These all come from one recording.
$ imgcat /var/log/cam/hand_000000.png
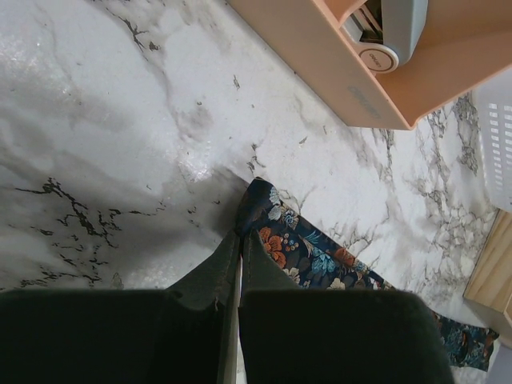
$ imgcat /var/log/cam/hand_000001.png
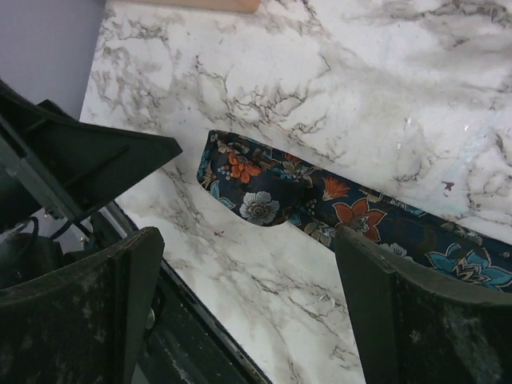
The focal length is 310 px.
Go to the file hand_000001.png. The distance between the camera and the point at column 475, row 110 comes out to 17.8 cm.
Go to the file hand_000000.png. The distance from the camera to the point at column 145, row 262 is 14.1 cm.
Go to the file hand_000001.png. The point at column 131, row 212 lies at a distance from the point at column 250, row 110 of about 22.8 cm.
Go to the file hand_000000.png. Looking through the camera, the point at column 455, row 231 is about 37.3 cm away.
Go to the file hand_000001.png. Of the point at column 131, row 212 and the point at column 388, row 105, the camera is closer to the point at column 388, row 105.
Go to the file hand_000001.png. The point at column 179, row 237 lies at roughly 34.8 cm from the camera.
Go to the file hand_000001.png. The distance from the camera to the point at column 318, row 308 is 24.1 cm.
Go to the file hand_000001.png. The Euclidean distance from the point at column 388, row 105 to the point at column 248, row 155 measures 11.0 cm.
